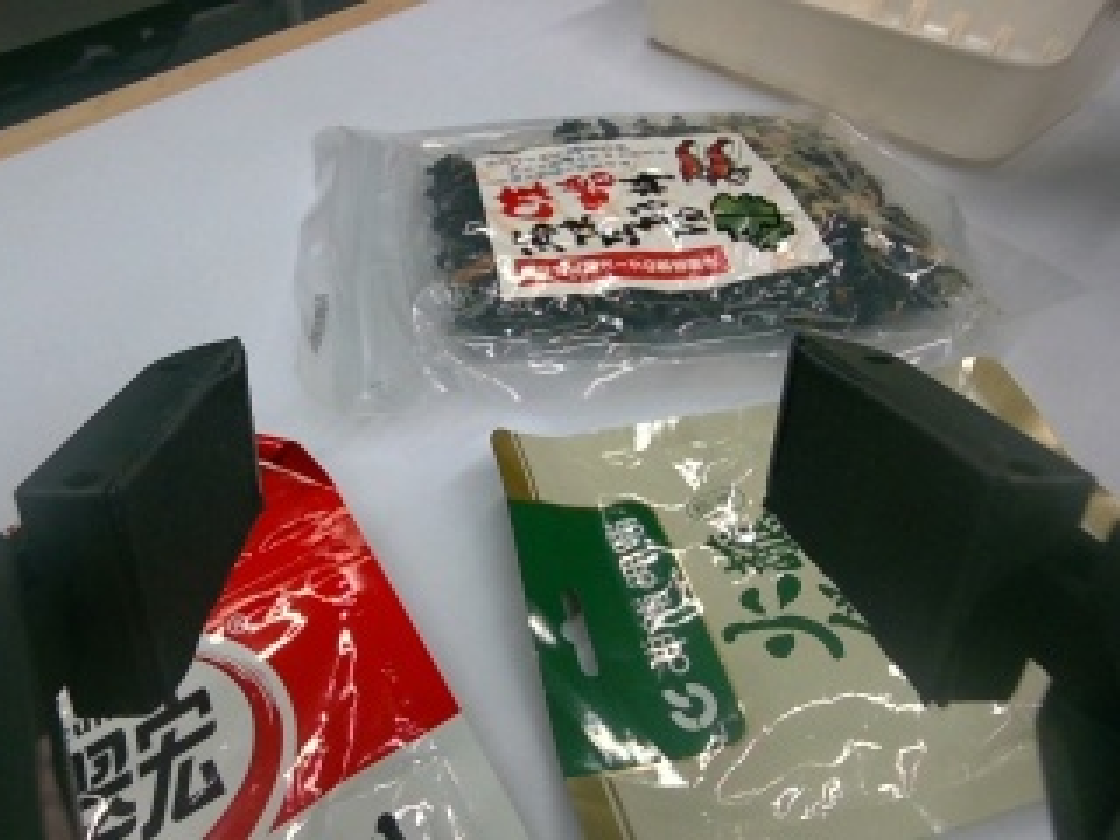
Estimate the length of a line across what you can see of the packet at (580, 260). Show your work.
Real span: about 26.9 cm
Edges: (298, 271), (969, 245)
Span in pixels = sqrt((969 - 298)^2 + (271 - 245)^2) = 672 px
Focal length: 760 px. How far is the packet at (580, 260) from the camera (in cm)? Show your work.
Distance from the camera = focal length * real span / span in pixels = 760 * 26.9 / 672 = 30.4 cm
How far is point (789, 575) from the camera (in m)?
0.20
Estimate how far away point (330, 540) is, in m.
0.21
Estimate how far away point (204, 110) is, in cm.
40.8
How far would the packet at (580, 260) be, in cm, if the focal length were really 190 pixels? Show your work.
Distance from the camera = focal length * real span / span in pixels = 190 * 26.9 / 672 = 7.6 cm
